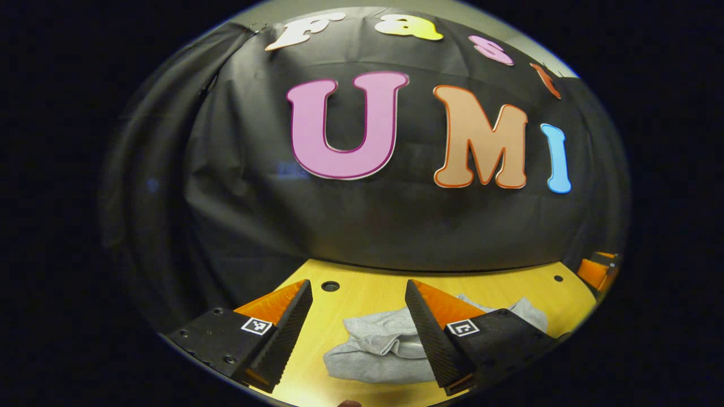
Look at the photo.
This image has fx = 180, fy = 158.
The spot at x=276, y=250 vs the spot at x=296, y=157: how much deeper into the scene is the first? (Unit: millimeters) I'd say 106 millimetres.
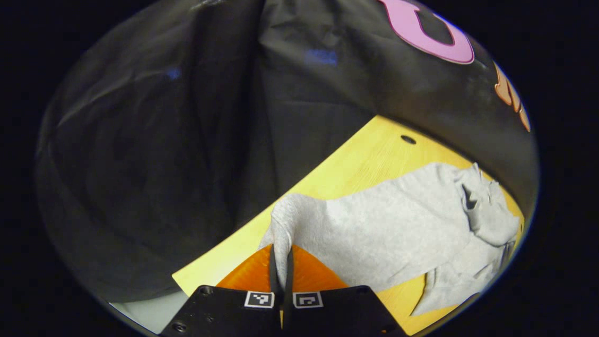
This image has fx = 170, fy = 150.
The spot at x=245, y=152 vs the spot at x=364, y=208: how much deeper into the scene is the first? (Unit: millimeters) I'd say 382 millimetres.
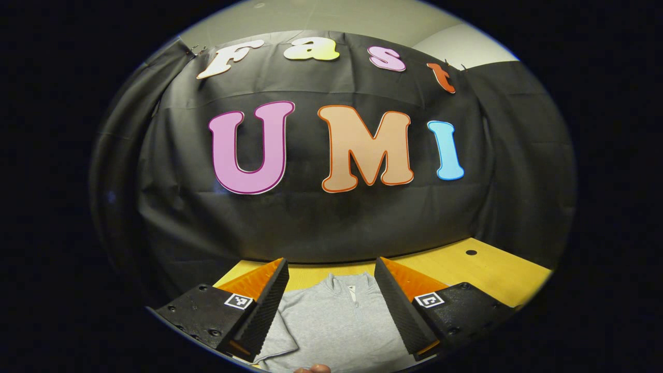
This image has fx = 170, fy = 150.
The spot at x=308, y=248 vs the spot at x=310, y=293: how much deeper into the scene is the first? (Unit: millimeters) I'd say 163 millimetres.
